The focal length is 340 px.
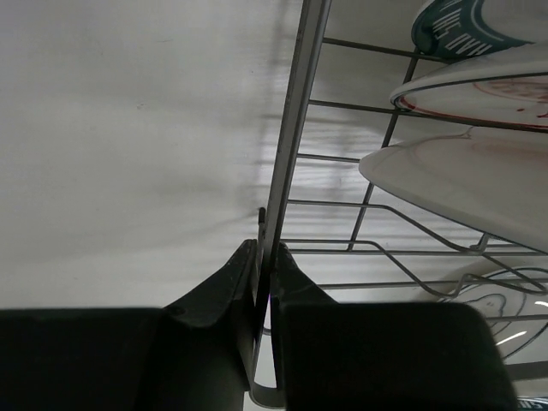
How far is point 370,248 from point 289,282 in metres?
0.19

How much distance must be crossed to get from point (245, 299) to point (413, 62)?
17.1cm

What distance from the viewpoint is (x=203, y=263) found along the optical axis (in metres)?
0.25

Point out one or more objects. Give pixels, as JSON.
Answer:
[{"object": "racked plates", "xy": [467, 175]}]

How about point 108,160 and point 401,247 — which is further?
point 401,247

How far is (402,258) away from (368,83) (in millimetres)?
157

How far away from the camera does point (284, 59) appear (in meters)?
0.18

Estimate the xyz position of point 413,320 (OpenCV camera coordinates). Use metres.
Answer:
(0.013, 0.011, 0.033)

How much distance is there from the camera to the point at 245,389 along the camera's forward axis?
88mm

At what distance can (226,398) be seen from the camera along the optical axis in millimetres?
72

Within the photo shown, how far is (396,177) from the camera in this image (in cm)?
13.4

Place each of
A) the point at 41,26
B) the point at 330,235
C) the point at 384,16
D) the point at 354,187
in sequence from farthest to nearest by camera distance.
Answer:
1. the point at 330,235
2. the point at 354,187
3. the point at 384,16
4. the point at 41,26

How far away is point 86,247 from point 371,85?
0.21 metres

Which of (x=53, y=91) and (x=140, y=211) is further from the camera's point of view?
(x=140, y=211)

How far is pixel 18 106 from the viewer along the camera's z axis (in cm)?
16.8

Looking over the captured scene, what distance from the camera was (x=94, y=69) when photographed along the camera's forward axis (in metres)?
0.17

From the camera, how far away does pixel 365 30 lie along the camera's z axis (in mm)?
176

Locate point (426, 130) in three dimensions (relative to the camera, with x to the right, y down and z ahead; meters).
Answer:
(0.097, -0.051, 0.215)
